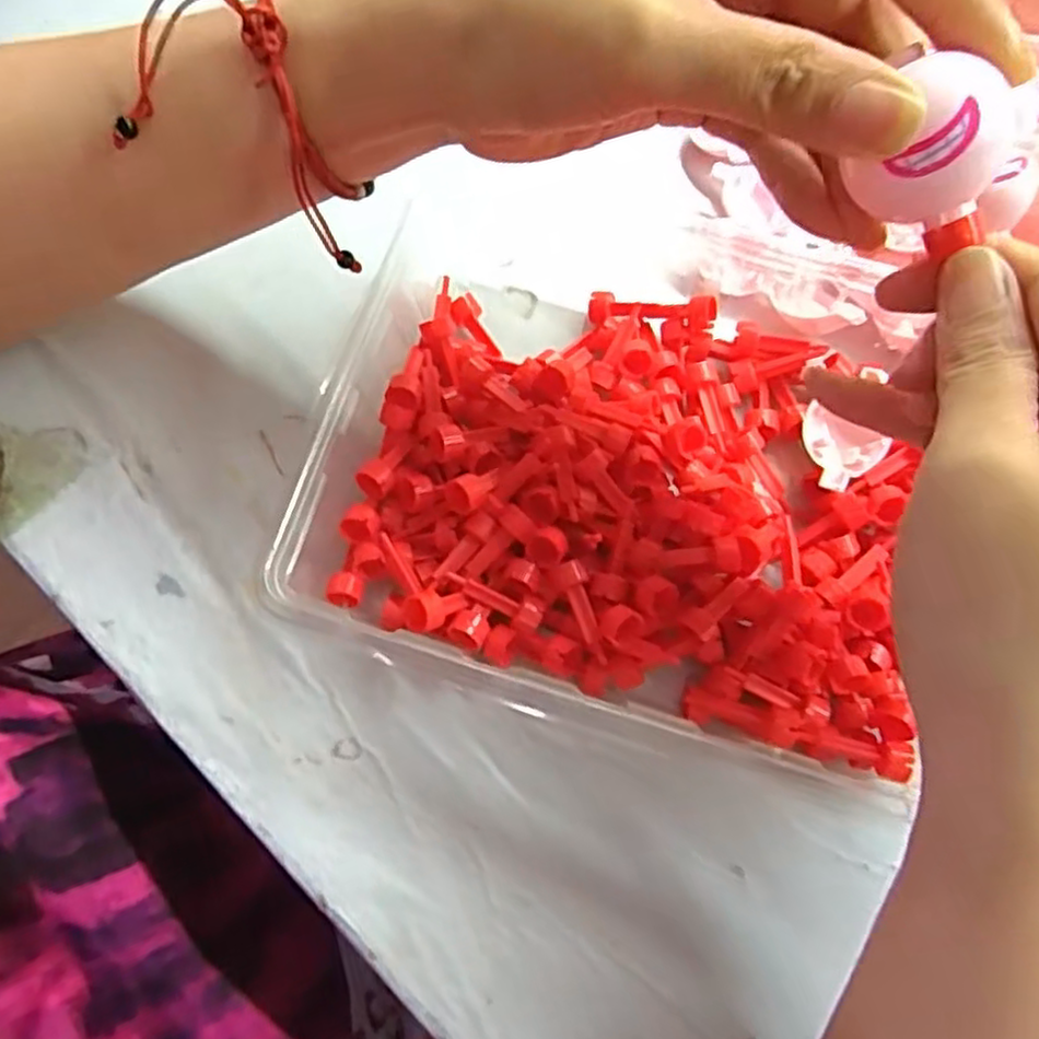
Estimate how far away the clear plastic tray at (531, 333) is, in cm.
26.0
